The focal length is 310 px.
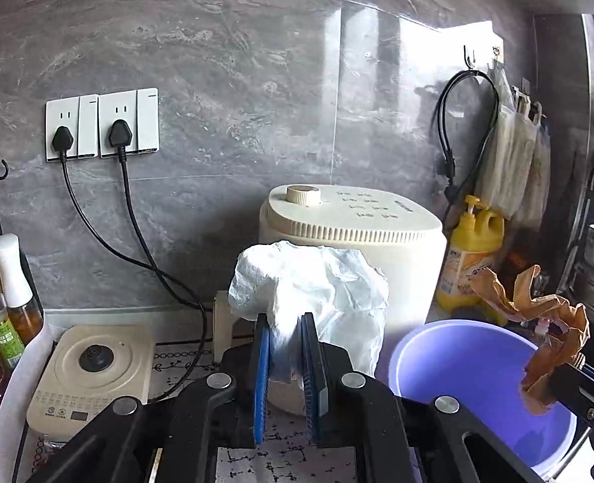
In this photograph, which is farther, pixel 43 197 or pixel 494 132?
pixel 494 132

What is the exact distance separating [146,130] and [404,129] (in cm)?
41.2

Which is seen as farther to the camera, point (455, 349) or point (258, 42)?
point (258, 42)

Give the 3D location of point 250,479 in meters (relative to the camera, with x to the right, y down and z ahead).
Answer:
(-0.047, 0.259, 0.256)

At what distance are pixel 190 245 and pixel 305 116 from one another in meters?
0.26

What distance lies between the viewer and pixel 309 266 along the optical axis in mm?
129

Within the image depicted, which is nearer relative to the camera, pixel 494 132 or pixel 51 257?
pixel 51 257

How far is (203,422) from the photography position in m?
0.06

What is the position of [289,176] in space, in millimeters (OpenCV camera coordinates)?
(-11, -99, 456)

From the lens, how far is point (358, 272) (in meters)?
0.14

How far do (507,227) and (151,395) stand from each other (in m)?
0.77

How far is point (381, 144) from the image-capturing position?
1.585ft

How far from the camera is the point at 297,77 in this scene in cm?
40.3

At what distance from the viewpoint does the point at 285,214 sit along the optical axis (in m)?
0.28

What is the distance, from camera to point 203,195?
1.397 ft

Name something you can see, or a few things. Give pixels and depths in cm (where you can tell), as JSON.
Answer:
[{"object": "cream air fryer", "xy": [383, 236], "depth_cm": 26.0}, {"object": "induction cooker", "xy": [94, 375], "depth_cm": 32.5}, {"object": "brown paper", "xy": [570, 330]}, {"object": "crumpled white tissue", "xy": [318, 296], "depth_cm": 12.7}]

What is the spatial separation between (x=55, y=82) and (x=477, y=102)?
2.469ft

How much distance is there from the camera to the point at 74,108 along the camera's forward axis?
30.8cm
